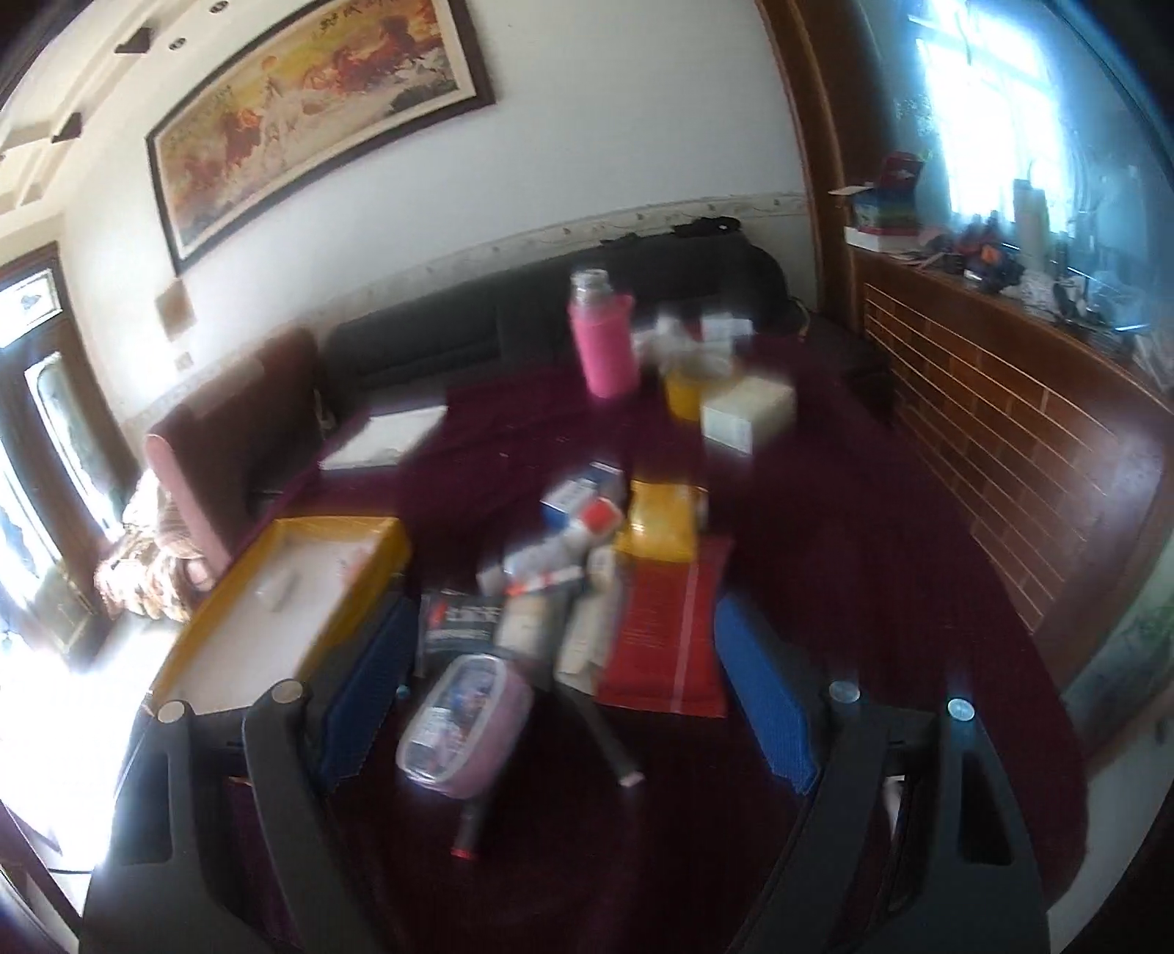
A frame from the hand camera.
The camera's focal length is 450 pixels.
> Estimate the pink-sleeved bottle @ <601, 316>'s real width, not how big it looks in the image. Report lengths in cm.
7.8 cm.
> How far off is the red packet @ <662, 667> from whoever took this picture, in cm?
26.2 cm.
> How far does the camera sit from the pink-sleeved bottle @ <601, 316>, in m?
0.571 m.
